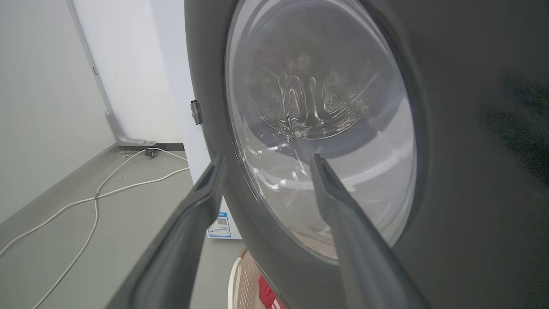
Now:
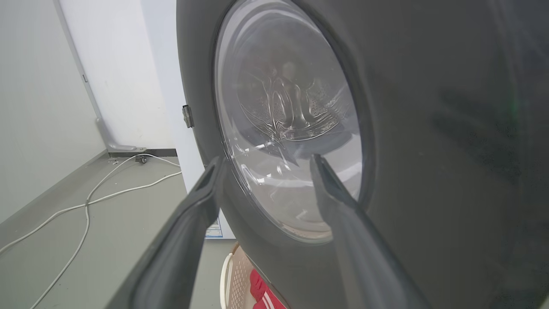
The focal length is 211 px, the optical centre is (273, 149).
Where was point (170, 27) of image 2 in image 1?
[178, 14]
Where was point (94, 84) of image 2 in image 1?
[104, 76]
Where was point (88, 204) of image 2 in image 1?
[97, 198]
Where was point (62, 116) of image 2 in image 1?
[72, 109]
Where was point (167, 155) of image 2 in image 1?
[175, 149]
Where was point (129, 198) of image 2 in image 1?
[137, 193]
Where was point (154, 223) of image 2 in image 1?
[162, 219]
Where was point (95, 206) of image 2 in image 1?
[104, 200]
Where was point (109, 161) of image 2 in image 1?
[119, 154]
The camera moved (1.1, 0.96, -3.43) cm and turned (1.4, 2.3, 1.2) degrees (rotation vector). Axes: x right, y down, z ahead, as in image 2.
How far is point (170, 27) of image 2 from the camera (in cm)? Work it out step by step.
In image 1: (178, 14)
Lens distortion: small
Corrected for the turn = (178, 14) rotated by (-1.4, -2.3, -1.2) degrees = (166, 21)
Parallax in y = 21 - 27 = -6 px, too small to triangulate
Depth ~ 38.9 cm
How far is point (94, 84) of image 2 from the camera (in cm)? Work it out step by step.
In image 1: (104, 76)
Lens distortion: too large to triangulate
Depth ~ 102.6 cm
